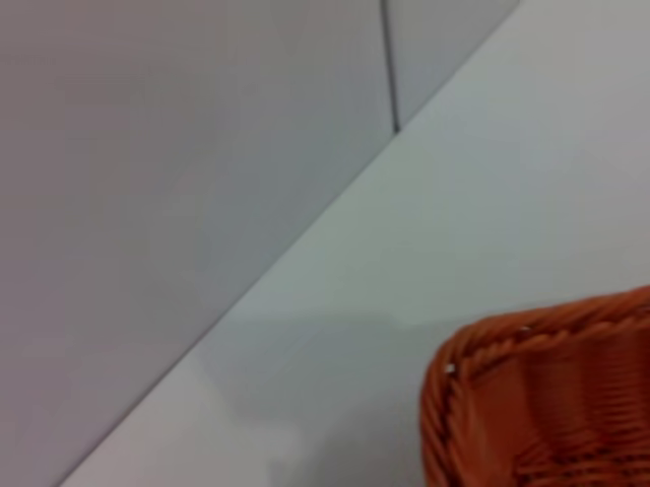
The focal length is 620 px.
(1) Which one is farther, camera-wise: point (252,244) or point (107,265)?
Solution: point (252,244)
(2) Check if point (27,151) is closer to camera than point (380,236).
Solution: yes
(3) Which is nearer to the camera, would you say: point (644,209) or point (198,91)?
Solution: point (198,91)
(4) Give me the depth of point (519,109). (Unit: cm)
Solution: about 37.0 cm
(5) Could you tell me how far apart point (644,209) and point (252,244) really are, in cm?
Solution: about 20.3 cm
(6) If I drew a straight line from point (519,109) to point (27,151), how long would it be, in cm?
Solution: about 27.8 cm
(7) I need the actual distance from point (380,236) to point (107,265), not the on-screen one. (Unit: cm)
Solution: about 15.5 cm
